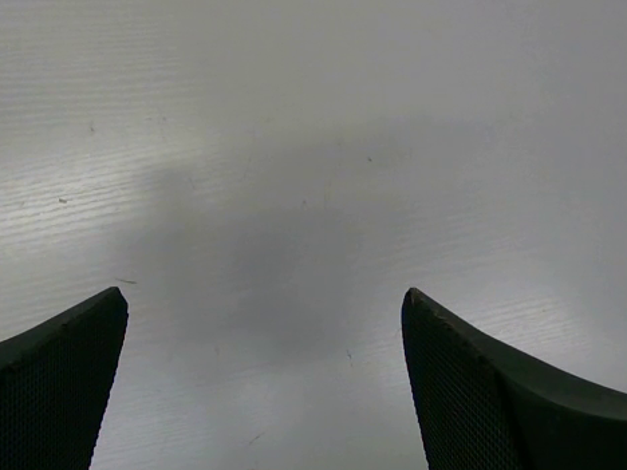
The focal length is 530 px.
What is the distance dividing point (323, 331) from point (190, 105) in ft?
0.528

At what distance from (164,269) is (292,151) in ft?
0.344

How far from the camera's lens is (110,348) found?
13.5 centimetres

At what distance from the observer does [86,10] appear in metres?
0.284

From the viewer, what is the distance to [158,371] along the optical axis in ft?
1.014

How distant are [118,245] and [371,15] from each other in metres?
0.209

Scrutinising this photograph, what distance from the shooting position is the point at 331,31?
32.4 cm

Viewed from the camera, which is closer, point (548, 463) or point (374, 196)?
point (548, 463)

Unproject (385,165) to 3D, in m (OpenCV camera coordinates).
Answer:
(0.045, -0.044, 0.339)

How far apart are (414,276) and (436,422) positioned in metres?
0.236

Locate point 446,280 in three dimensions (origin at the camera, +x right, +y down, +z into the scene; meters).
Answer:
(0.089, 0.030, 0.357)

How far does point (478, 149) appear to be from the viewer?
357mm

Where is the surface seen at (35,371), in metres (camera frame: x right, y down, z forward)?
(-0.051, 0.025, 0.093)

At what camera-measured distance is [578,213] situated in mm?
382

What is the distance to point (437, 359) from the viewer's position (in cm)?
11.6

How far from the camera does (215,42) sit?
30.5 centimetres

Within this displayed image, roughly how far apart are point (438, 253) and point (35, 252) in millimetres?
248

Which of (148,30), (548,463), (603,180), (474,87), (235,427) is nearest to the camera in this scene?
(548,463)

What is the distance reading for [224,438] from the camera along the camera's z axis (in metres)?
0.323

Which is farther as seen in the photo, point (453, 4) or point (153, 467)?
point (453, 4)

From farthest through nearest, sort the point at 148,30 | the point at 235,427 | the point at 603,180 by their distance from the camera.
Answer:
the point at 603,180, the point at 235,427, the point at 148,30

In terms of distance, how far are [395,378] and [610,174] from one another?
212mm

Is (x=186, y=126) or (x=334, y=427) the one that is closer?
(x=186, y=126)
